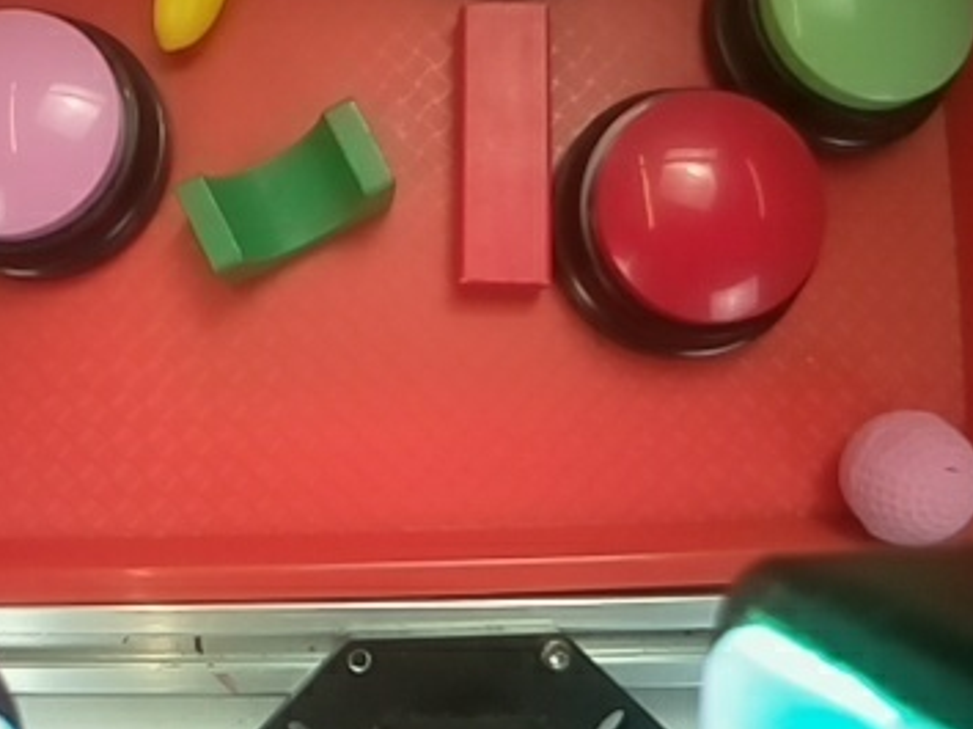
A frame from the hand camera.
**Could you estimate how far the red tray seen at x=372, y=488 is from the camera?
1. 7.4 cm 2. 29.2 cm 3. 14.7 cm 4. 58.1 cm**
2.

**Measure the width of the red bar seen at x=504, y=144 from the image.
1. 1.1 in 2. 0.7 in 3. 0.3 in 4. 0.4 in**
1.

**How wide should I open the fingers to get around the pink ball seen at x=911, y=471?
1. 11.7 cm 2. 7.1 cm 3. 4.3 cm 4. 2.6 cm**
3.

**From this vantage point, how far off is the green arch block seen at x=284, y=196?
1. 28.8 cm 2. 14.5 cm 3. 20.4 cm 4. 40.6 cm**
1.

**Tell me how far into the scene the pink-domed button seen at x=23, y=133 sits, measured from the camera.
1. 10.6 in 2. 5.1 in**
1.

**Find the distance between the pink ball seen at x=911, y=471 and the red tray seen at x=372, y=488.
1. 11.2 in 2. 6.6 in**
2.

